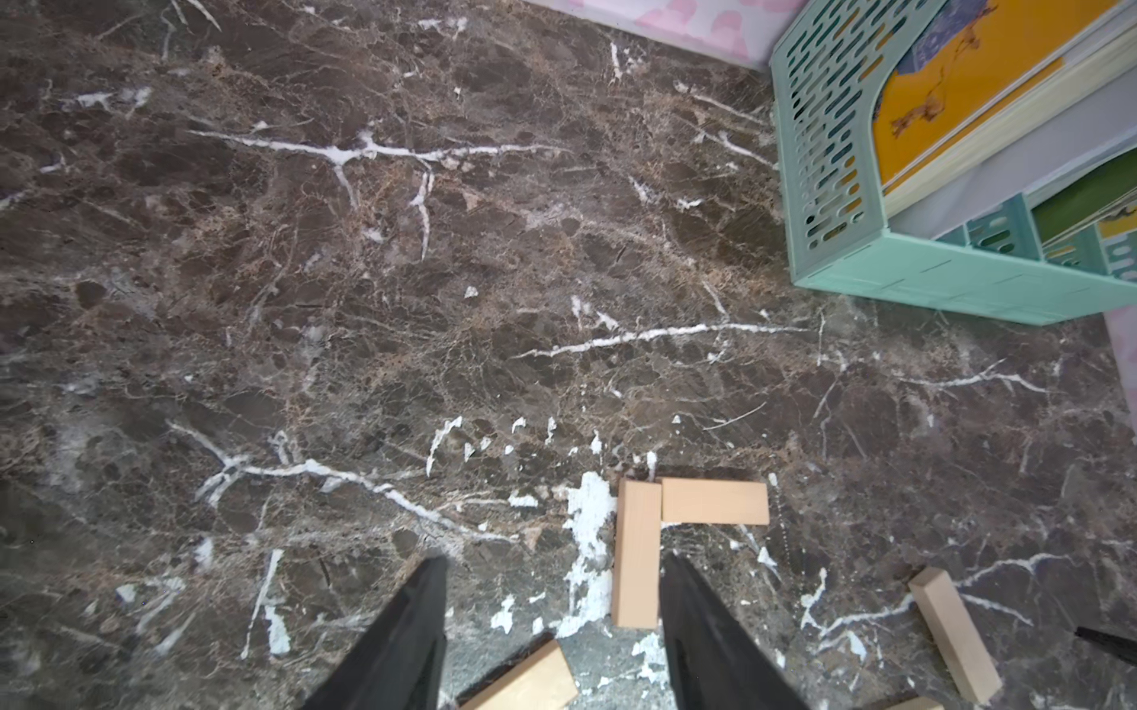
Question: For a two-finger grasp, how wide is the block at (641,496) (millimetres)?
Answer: Approximately 33 mm.

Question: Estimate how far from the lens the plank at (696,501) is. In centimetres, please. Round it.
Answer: Approximately 29 cm.

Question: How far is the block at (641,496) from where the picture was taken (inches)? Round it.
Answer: Approximately 11 in.

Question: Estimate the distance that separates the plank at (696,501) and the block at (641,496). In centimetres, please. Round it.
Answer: Approximately 4 cm.

